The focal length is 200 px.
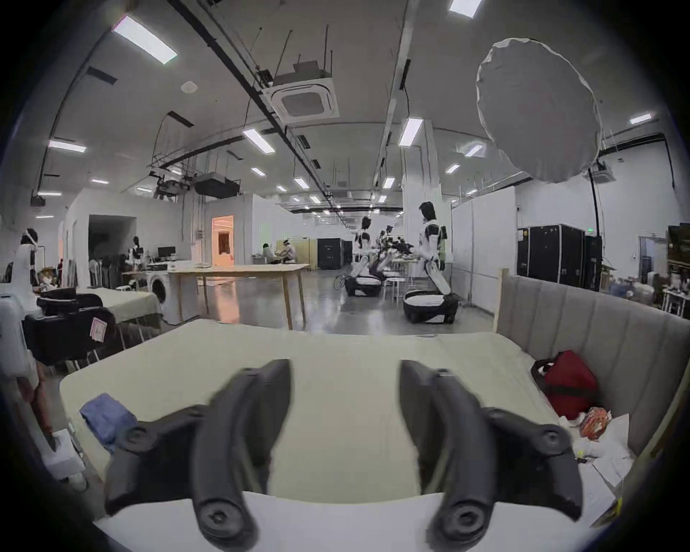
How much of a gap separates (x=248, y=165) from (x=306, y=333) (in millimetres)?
9241

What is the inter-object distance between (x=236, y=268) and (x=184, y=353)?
1.475 metres

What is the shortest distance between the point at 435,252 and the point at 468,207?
150.2 cm

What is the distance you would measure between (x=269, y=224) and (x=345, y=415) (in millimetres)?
8148

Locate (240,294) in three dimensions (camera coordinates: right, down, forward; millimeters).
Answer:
(-2436, 430, 4346)

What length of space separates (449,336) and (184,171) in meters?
8.552

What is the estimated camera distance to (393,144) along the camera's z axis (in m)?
6.305

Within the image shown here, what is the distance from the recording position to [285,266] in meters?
2.180

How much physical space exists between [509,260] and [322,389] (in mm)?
2645

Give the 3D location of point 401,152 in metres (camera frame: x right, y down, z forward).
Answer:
(1.767, -3.844, 5.456)

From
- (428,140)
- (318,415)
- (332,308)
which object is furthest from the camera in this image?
(428,140)

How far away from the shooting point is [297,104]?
7.756 ft

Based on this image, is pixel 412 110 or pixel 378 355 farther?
pixel 412 110

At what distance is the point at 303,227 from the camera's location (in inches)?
329.01

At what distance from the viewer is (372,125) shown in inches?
212.23

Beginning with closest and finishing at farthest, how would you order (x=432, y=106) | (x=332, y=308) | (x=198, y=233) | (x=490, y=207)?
(x=490, y=207), (x=332, y=308), (x=432, y=106), (x=198, y=233)

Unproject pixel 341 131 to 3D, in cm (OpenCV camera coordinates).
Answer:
(-11.1, -491.5, 581.7)

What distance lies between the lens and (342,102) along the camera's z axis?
423.0 centimetres

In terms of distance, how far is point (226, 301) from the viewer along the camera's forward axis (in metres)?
3.714

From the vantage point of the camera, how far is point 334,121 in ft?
17.035

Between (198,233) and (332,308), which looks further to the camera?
(198,233)

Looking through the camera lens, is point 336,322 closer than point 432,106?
Yes

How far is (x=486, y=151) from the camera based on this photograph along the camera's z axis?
18.438 ft
